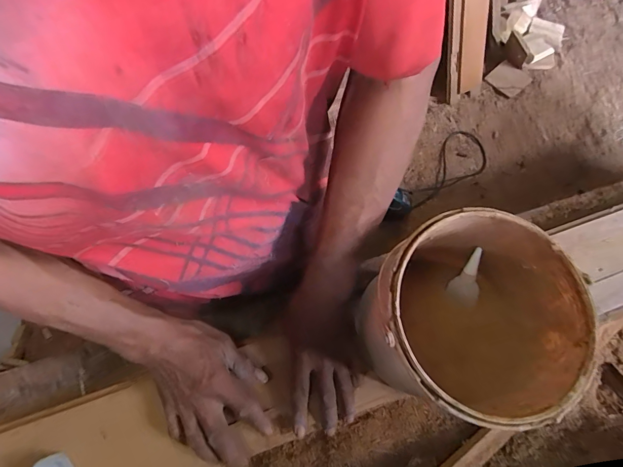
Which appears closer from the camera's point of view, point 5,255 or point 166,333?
point 5,255

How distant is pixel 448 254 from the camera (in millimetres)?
452

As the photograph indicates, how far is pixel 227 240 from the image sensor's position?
36.2 centimetres

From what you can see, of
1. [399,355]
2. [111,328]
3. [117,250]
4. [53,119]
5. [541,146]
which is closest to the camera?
[53,119]

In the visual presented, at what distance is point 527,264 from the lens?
37.2cm

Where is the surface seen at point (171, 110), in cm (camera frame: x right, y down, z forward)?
(-7.7, -6.7, 19.5)

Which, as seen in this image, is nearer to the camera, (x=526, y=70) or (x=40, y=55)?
(x=40, y=55)

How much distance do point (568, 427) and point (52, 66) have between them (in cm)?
106.8

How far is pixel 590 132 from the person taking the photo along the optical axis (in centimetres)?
158.4

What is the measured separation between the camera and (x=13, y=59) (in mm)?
135

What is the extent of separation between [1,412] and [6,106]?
1.753 ft

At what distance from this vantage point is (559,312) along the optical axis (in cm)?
34.9

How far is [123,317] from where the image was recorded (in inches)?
14.40

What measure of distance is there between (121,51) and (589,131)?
1.956 m

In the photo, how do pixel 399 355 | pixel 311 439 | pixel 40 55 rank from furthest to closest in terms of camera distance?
pixel 311 439
pixel 399 355
pixel 40 55

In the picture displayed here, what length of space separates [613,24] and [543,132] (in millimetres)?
946

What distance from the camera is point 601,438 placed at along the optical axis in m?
0.766

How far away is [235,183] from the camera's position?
0.967 feet

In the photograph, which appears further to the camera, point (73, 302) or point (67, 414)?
point (67, 414)

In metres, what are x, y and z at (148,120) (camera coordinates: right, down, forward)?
(-0.088, -0.061, 0.193)

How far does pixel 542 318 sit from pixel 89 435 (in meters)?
0.531

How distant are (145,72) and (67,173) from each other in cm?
7.4

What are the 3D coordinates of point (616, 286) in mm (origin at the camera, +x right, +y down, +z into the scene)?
(449, 79, 526)
